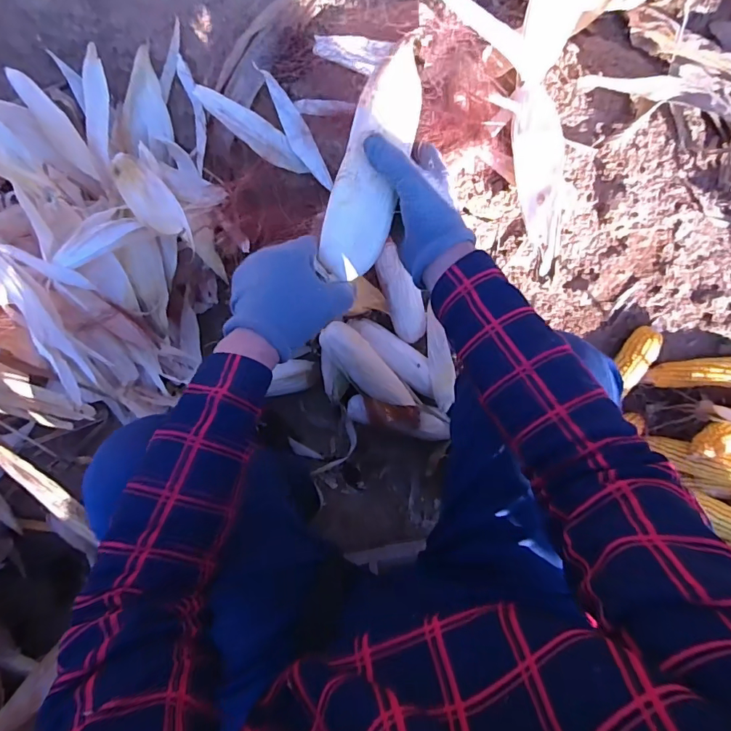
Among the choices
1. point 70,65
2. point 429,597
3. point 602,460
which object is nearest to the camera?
point 602,460

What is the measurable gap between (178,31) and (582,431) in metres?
0.725

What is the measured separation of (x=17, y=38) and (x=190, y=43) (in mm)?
287

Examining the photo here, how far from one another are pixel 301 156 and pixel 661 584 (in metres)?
0.637

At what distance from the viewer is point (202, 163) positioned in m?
0.672

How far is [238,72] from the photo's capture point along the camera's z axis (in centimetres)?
60.9

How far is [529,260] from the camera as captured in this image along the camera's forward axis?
2.337 ft

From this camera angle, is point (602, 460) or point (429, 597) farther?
point (429, 597)

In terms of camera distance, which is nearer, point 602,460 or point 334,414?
point 602,460

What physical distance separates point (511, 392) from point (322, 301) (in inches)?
6.69

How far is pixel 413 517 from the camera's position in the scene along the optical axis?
78.6 centimetres

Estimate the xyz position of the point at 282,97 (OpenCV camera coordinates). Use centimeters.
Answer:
(-11.5, -37.0, 62.1)

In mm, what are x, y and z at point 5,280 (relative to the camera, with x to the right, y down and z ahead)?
(-414, -97, 517)

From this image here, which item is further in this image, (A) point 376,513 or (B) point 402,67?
(A) point 376,513

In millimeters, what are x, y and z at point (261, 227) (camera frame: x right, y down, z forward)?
(-149, -197, 644)

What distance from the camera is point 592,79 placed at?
0.608 meters

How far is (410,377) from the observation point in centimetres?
72.3

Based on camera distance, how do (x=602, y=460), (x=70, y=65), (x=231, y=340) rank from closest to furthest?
(x=602, y=460) < (x=231, y=340) < (x=70, y=65)

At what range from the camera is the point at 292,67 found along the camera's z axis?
24.01 inches

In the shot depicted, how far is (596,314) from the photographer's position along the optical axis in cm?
73.6

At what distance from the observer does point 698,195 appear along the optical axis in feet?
2.077

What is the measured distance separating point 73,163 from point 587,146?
70.0cm

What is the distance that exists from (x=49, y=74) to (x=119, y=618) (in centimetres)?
82.6
